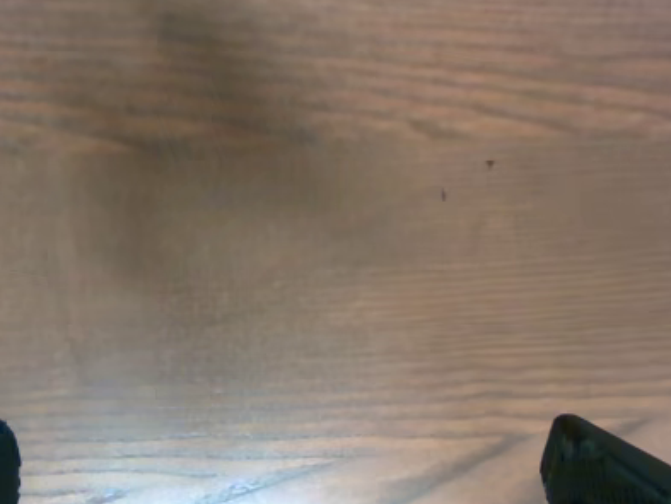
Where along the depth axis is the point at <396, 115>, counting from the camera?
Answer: 13.7 inches
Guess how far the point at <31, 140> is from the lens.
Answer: 11.4 inches
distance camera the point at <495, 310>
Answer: 13.5 inches
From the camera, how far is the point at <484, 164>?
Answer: 14.1 inches
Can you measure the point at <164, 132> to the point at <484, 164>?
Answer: 7.7 inches
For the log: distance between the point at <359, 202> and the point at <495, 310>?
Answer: 4.1 inches
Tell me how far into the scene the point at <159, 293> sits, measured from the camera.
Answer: 11.6 inches
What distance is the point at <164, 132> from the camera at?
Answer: 12.2 inches
